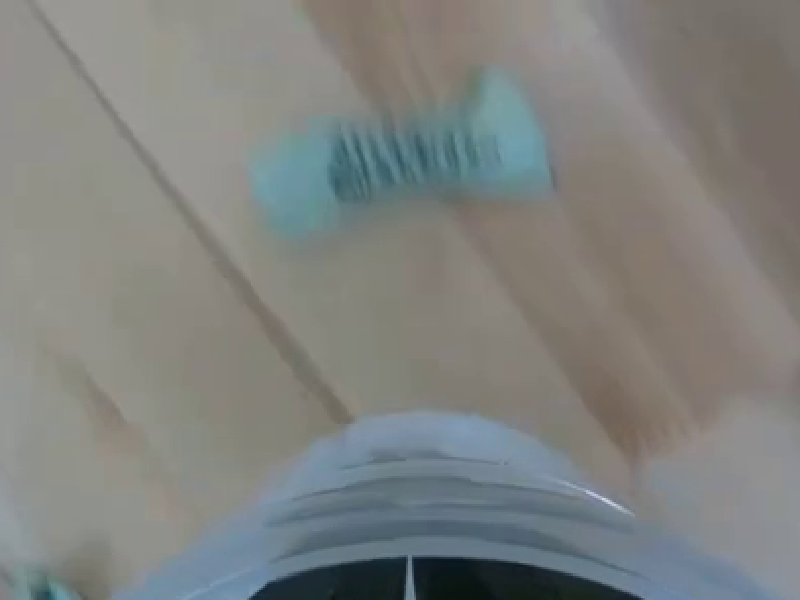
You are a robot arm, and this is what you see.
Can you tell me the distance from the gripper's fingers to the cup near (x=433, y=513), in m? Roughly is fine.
0.02 m
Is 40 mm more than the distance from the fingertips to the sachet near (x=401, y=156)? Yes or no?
no
